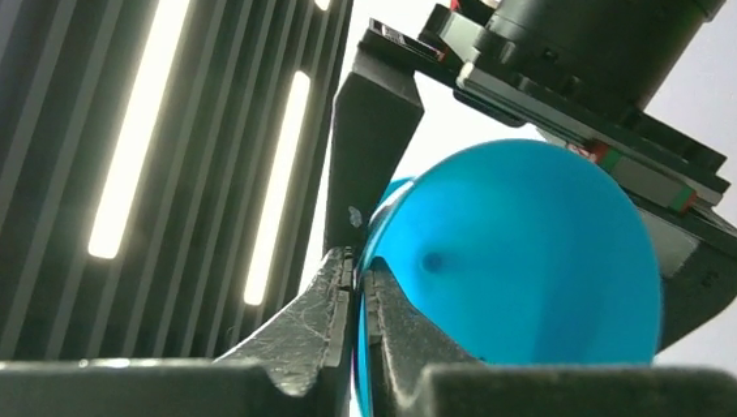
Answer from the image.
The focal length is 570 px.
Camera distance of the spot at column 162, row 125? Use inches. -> 98.3 inches
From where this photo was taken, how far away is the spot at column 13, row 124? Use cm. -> 197.4 centimetres
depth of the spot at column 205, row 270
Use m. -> 2.739 metres
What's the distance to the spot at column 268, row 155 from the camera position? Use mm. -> 3011 millimetres
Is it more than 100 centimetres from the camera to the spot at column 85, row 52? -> Yes
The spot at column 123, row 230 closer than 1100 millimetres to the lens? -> No
